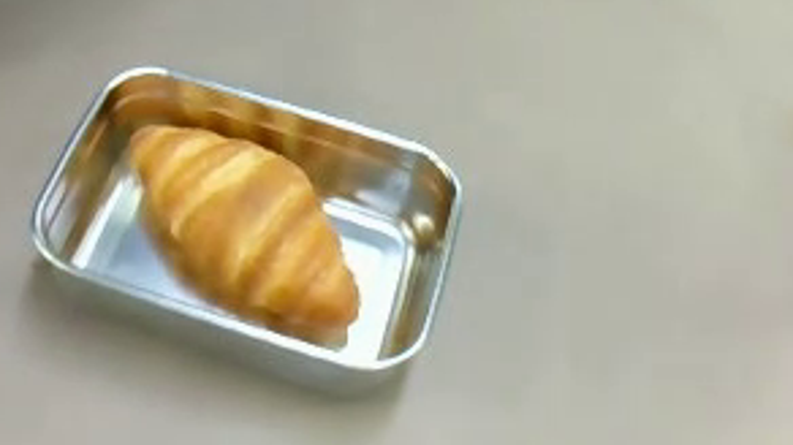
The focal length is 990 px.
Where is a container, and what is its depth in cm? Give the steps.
Position in the image: (389, 196)
Endpoints: (209, 342), (284, 104)
Size in the image = sqrt((284 - 209)^2 + (342 - 104)^2) = 250 px
Physical size: about 12.4 cm
Depth = focal length * physical size / size in the image = 990 * 12.4 / 250 = 49.1 cm
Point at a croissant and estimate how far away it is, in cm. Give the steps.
Position in the image: (234, 210)
Endpoints: (178, 261), (314, 193)
Size in the image = sqrt((314 - 178)^2 + (261 - 193)^2) = 152 px
Physical size: about 7.4 cm
Depth = focal length * physical size / size in the image = 990 * 7.4 / 152 = 48.2 cm
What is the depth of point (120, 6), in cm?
59.1
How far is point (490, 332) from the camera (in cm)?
49.1
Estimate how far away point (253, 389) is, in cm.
46.1
